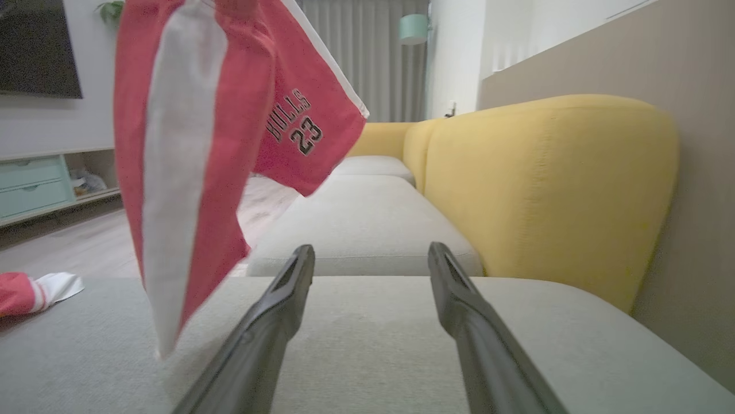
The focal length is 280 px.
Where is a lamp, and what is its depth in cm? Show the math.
Position in the image: (414, 22)
Opposite edges: (399, 29), (428, 29)
Span in the image = 428 − 399 = 29 px
Actual span ≈ 27.6 cm
Distance = focal length × actual span / span in the image = 280 × 27.6 / 29 = 266.5 cm
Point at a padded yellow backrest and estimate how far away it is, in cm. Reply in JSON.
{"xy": [552, 168], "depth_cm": 51.9}
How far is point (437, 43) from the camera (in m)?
2.71
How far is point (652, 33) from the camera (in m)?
0.58
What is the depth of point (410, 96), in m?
3.36
